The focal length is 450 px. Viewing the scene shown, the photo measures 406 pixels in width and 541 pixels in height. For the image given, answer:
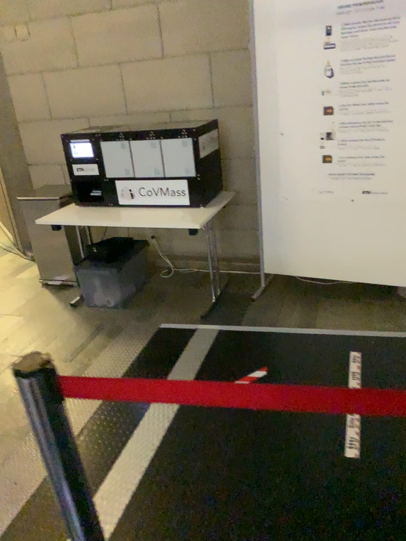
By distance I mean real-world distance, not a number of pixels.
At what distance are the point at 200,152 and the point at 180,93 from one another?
2.70 ft

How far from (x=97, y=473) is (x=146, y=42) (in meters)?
3.10

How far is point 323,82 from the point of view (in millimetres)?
2635

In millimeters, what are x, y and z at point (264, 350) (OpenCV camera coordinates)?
(346, 480, 2488)

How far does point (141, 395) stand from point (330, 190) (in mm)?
2388

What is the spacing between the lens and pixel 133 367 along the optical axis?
255cm

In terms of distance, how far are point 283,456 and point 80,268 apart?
209 centimetres

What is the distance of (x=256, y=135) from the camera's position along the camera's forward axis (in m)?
3.14

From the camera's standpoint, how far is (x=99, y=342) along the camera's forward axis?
2.87m

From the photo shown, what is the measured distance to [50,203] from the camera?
14.2 feet

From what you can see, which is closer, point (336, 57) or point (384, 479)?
point (384, 479)

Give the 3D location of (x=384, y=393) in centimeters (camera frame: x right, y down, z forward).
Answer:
(28, 20, 68)

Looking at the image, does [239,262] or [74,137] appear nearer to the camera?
[74,137]

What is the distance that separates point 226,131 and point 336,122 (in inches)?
43.7

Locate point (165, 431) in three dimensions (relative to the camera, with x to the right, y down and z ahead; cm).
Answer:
(-17, 75, 201)

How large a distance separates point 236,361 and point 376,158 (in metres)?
1.46

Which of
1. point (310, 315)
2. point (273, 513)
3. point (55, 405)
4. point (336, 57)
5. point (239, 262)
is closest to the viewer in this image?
point (55, 405)

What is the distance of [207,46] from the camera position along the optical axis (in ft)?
11.1

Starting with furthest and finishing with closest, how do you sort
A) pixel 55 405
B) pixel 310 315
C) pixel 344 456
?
pixel 310 315 > pixel 344 456 > pixel 55 405

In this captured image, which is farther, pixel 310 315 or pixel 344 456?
pixel 310 315

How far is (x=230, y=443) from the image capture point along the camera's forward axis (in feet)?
6.23

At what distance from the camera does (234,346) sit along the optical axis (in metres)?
2.57

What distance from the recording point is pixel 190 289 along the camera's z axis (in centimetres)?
348
